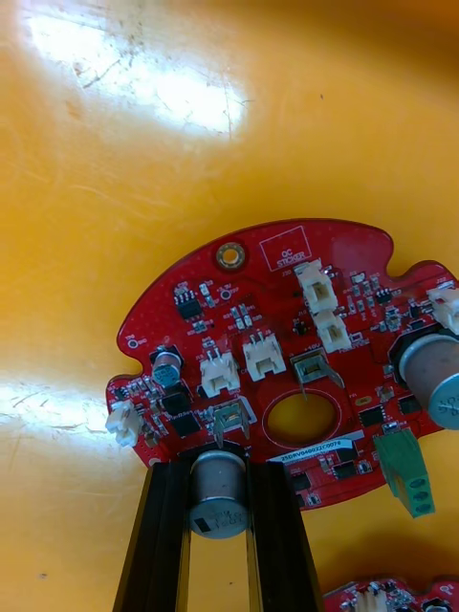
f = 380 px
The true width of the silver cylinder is 0.5 inches.
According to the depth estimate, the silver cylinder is 3.5 inches from the camera.
